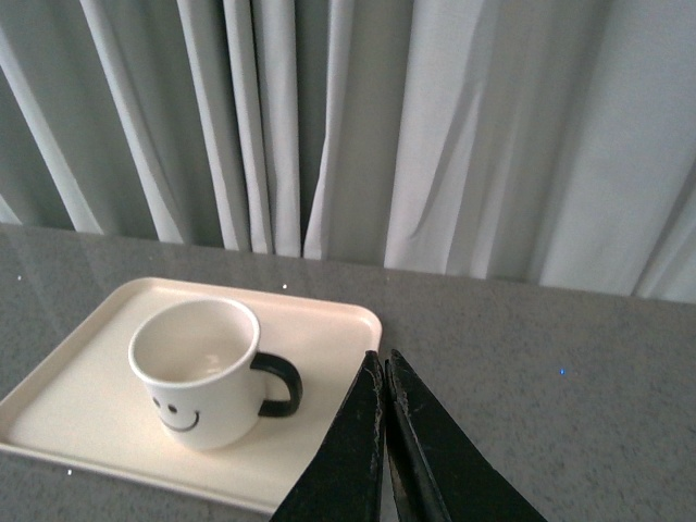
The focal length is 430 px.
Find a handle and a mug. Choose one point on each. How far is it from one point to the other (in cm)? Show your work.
Handle: at (269, 363), depth ~ 31.5 cm
Mug: at (197, 359), depth ~ 36.6 cm
Offset across the image ~ 7.1 cm
Depth offset = 36.6 - 31.5 = 5.1 cm
Straight-line distance = sqrt(offset across the image**2 + depth offset**2) = sqrt(7.1**2 + 5.1**2) = 8.7 cm
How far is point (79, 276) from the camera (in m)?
0.542
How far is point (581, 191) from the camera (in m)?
0.445
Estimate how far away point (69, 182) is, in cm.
57.6
